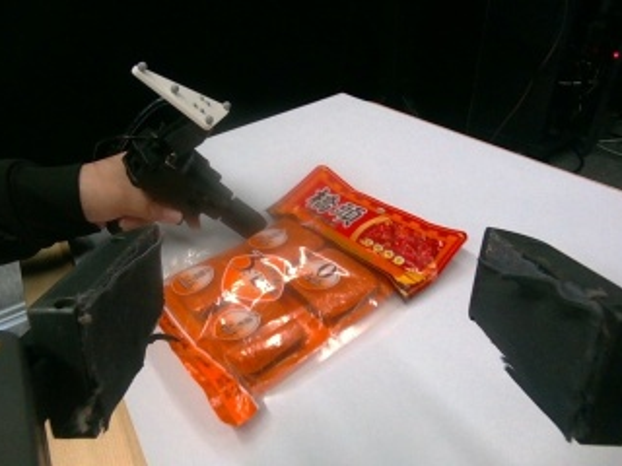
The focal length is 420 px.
Of the point at x=560, y=111 and the point at x=16, y=266, the one in front from the camera's view is the point at x=16, y=266.
The point at x=298, y=294 sits 34.2cm from the camera.
Of the point at x=345, y=332 and the point at x=228, y=204, the one nearer the lens is the point at x=345, y=332.
The point at x=471, y=88 is at a depth of 151.5cm.
Measured point to point, the point at x=345, y=332 and the point at x=16, y=266 are 147.5cm apart.
The z-distance from the camera to the point at x=278, y=364 is 30.3cm.
